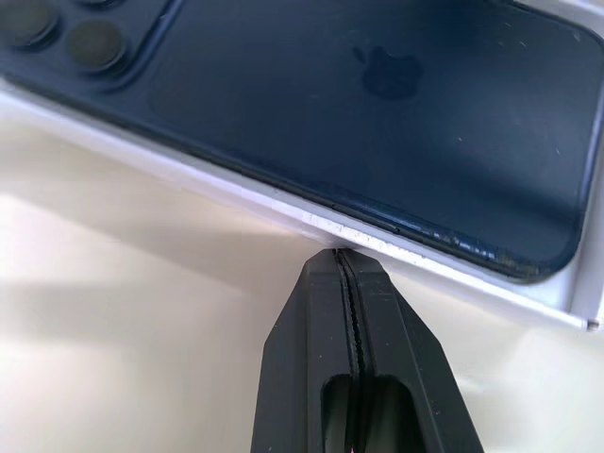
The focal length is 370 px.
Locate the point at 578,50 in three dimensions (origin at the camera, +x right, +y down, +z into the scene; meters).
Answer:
(0.079, -0.051, 0.105)

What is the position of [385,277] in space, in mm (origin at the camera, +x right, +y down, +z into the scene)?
(17, 10, 75)

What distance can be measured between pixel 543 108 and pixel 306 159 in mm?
65

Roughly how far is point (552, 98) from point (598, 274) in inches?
1.86

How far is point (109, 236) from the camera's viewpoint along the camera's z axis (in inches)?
4.32

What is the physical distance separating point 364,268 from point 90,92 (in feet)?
0.259

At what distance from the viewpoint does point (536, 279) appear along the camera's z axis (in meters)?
0.088

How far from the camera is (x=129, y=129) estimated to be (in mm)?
91

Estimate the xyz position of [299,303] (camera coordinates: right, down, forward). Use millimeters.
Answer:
(0, 15, 72)

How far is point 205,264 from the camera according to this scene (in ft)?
0.354

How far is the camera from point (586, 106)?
0.330ft

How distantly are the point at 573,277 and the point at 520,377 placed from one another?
0.033 meters

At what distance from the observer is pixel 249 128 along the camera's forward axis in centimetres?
9.1

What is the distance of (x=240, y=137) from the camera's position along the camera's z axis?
9.0 centimetres

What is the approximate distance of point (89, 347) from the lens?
10.9cm

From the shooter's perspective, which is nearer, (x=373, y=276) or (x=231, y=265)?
(x=373, y=276)

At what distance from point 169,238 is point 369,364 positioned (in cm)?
7.3

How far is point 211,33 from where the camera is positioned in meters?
0.097

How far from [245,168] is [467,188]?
5.3 centimetres
